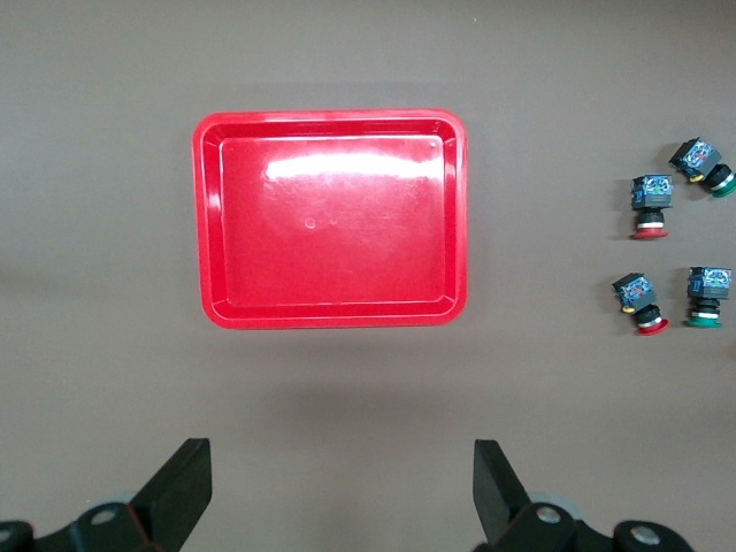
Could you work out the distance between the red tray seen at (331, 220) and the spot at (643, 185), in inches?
Somewhere around 15.9 in.
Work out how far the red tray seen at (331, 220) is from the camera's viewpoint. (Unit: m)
The red tray seen at (331, 220) sits about 0.585 m away.
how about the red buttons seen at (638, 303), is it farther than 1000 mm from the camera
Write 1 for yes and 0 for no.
0
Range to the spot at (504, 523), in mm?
Depth: 116 mm.
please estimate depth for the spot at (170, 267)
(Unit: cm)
It's 59.1 cm away.
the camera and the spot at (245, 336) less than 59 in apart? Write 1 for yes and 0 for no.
1
